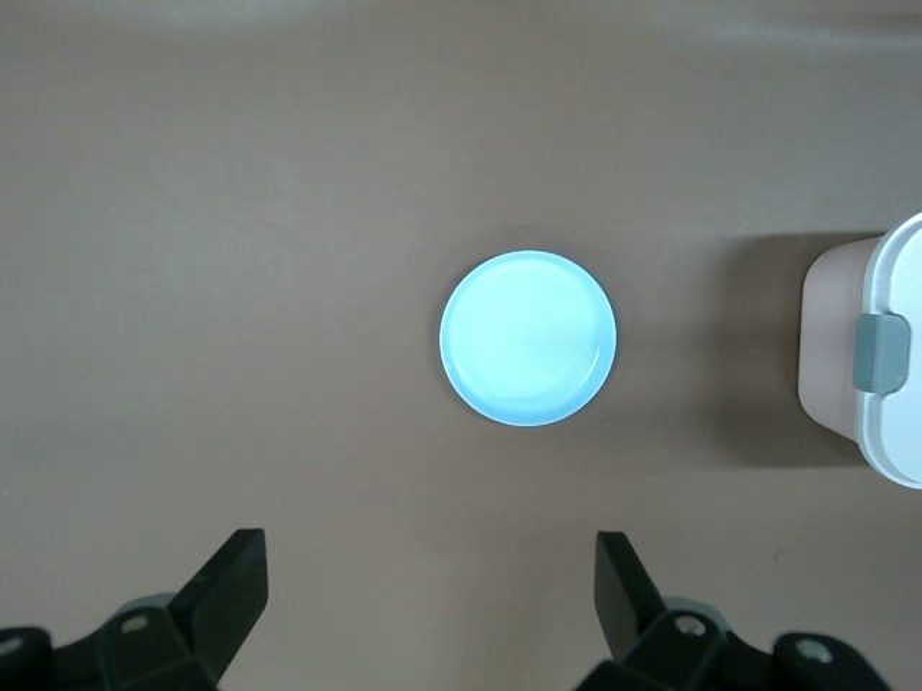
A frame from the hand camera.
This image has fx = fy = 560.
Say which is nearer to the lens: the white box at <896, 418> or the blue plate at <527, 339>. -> the white box
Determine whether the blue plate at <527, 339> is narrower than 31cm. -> yep
